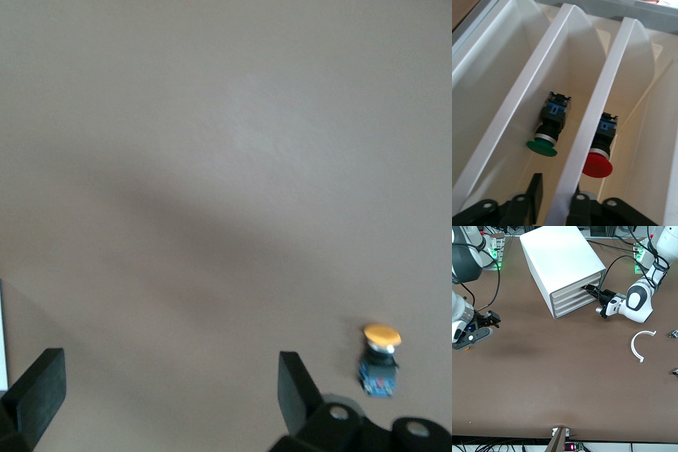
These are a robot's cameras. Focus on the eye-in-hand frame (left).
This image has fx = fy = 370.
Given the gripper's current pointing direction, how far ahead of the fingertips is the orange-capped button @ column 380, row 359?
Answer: Approximately 10.0in
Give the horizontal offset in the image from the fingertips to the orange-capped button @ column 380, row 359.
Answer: 9.1in to the right
